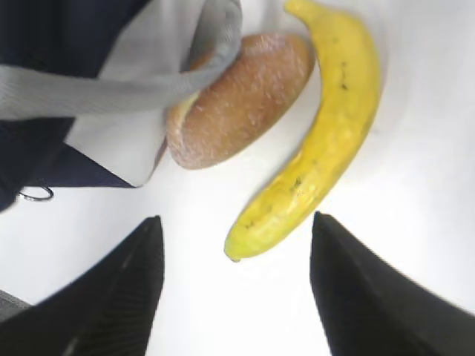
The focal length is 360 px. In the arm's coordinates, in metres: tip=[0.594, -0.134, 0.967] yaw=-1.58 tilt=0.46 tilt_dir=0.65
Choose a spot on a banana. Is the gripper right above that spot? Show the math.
Banana: pixel (279, 216)
Spot straight below the gripper: (286, 190)
Gap right in the image ≈ -0.005 m
Gap up in the image ≈ -0.018 m
Image right, in the arm's axes = (cos(yaw), sin(yaw)) = (cos(-1.58), sin(-1.58)) = (-0.009, -1.000)
Image up, in the arm's axes = (-sin(yaw), cos(yaw)) = (1.000, -0.009)
Move = gap right × image right + gap up × image up = -0.005 × (-0.009, -1.000) + (-0.018) × (1.000, -0.009) = (-0.018, 0.005) m
Goal = tip + move = (0.594, -0.134) + (-0.018, 0.005) = (0.576, -0.129) m
Distance to move = √((-0.018)² + 0.005²) = 0.019 m
Lined up (within 0.02 m)? 0.019 < 0.02, so yes
